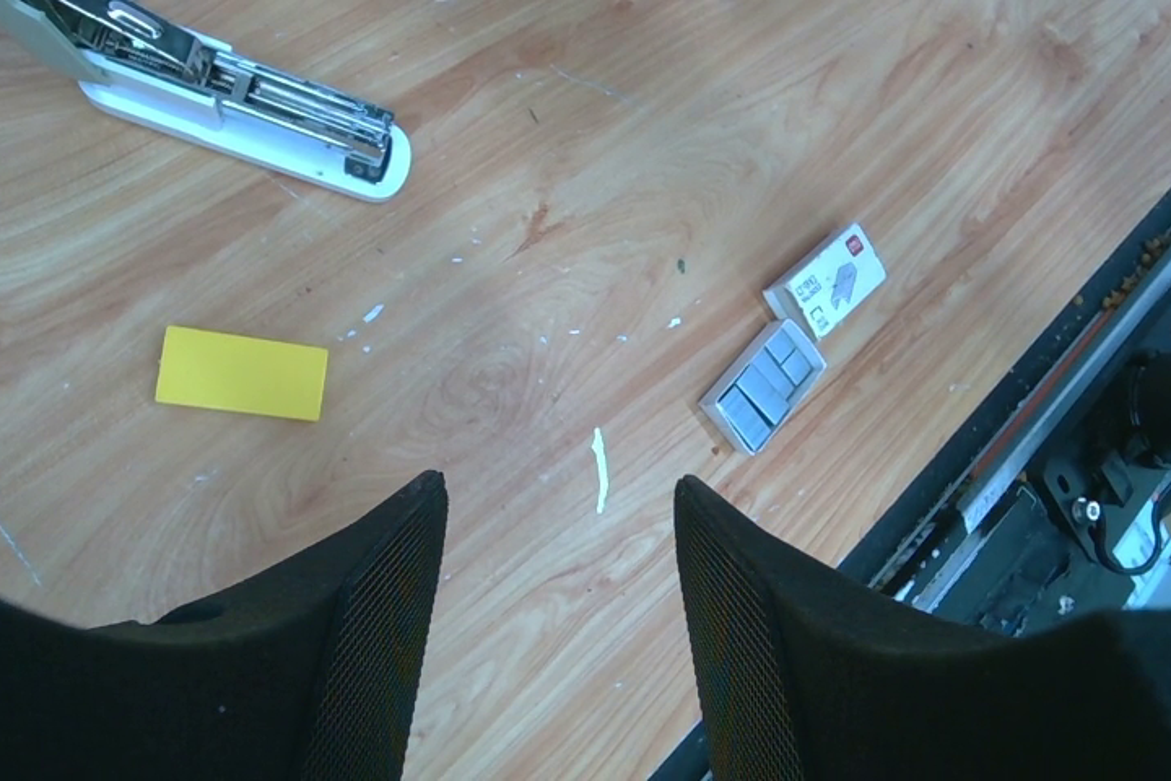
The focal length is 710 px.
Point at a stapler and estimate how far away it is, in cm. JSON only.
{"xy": [243, 106], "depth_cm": 22.2}
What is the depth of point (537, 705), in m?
0.267
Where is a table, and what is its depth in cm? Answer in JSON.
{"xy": [542, 212], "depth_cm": 28.4}
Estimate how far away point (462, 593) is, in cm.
26.0
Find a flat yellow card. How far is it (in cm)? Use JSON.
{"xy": [243, 375], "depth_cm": 22.8}
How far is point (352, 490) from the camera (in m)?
0.249
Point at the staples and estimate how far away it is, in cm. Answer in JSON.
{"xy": [763, 384], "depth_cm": 30.3}
